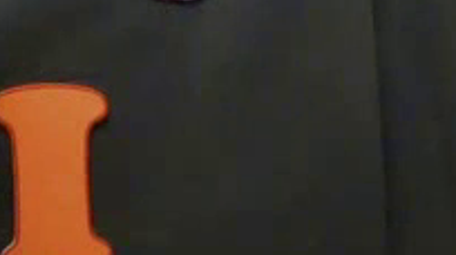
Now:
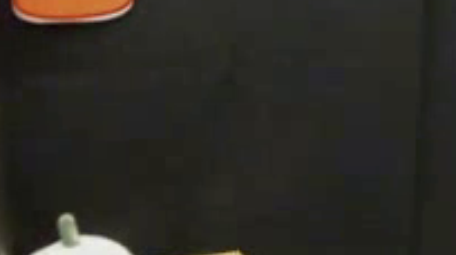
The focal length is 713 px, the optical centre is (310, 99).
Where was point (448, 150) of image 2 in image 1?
out of view
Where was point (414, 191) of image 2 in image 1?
out of view
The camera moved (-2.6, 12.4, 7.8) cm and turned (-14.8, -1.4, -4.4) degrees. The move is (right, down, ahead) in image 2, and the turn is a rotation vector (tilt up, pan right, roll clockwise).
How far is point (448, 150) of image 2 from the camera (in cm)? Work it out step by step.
In image 1: out of view, so can't triangulate
Estimated depth ~ 112.2 cm
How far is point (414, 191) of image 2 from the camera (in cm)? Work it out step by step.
In image 1: out of view, so can't triangulate
Estimated depth ~ 118.1 cm
